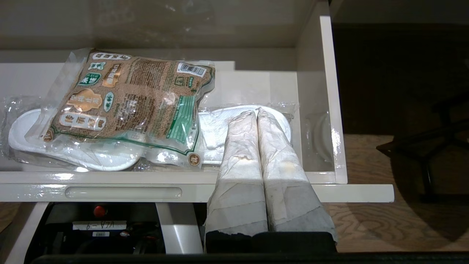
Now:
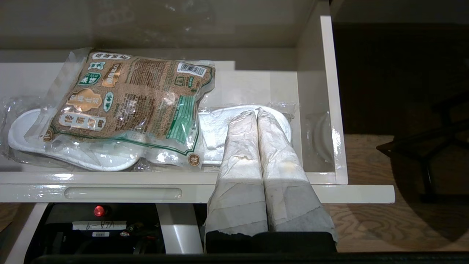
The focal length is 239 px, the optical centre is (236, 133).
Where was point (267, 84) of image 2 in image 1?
[266, 84]
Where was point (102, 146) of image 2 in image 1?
[102, 145]
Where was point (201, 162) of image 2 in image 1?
[201, 162]
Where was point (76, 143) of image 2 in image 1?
[76, 143]
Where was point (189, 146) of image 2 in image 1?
[189, 146]
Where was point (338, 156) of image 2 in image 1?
[338, 155]
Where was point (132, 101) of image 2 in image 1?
[132, 101]
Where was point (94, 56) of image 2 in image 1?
[94, 56]
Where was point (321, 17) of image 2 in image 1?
[321, 17]
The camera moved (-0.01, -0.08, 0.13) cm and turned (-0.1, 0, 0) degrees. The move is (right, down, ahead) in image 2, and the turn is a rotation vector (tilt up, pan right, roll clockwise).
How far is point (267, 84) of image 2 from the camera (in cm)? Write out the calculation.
Match in image 1: (266, 84)
Lens distortion: small
With the camera's turn undone = (266, 84) rotated by (0.1, 0, 0) degrees = (266, 84)
Parallax in x = 266 − 267 = -1 px, too small to triangulate
Depth by eye ≈ 49.1 cm
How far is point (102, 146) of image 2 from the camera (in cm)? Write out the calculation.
Match in image 1: (102, 145)
Lens distortion: small
With the camera's turn undone = (102, 145) rotated by (0.1, 0, 0) degrees = (102, 145)
Parallax in y = 145 − 146 = -1 px, too small to triangulate
Depth by eye ≈ 40.5 cm
